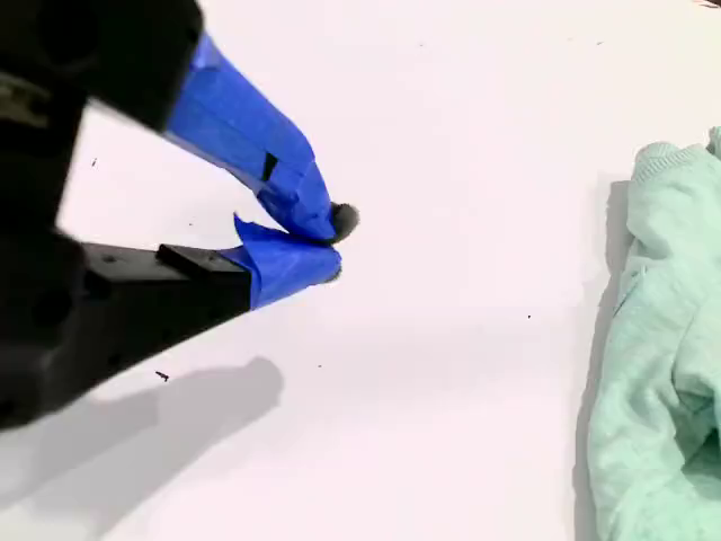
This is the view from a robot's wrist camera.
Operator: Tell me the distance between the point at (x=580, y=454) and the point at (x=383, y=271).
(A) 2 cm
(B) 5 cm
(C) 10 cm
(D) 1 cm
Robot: C
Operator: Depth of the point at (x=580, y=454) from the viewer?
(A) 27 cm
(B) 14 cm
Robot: B
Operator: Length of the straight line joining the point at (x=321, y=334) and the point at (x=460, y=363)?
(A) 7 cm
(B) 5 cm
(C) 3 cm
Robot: B
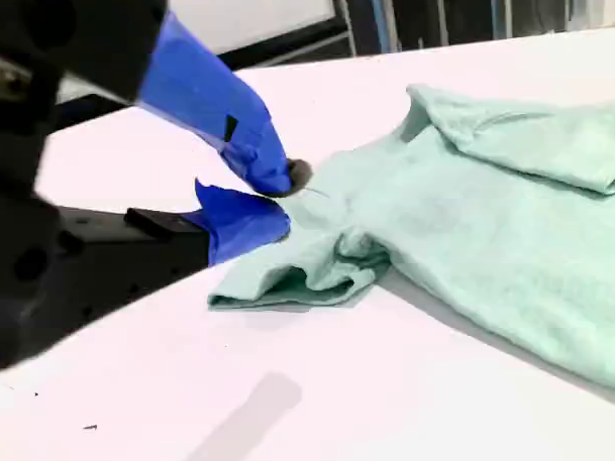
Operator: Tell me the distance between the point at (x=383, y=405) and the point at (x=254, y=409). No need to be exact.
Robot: 4 cm
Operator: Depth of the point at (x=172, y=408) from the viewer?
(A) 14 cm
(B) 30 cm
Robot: A
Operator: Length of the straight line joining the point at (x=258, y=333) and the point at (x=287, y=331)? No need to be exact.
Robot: 1 cm
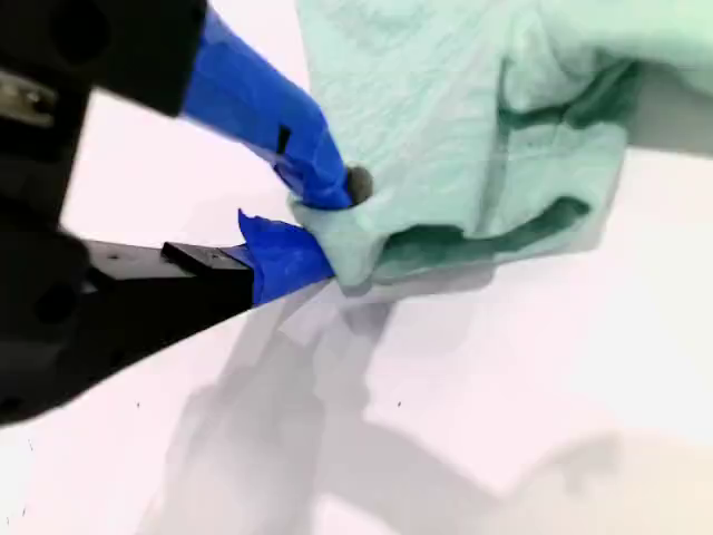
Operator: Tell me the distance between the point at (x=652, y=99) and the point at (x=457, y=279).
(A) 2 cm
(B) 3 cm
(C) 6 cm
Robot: C
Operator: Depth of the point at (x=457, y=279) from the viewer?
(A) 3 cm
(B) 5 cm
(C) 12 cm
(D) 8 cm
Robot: C
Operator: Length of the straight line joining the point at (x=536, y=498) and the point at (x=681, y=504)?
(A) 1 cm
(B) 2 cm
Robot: B
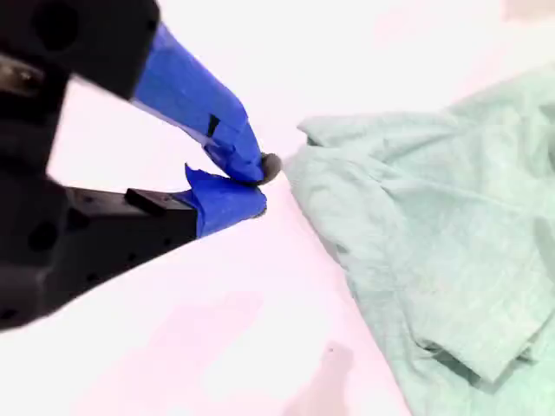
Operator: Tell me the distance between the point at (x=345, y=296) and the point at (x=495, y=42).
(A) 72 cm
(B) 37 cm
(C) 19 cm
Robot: C
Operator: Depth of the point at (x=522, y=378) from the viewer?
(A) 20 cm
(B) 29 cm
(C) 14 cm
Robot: C
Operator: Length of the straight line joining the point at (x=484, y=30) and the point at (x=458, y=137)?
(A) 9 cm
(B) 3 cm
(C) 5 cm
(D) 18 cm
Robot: A
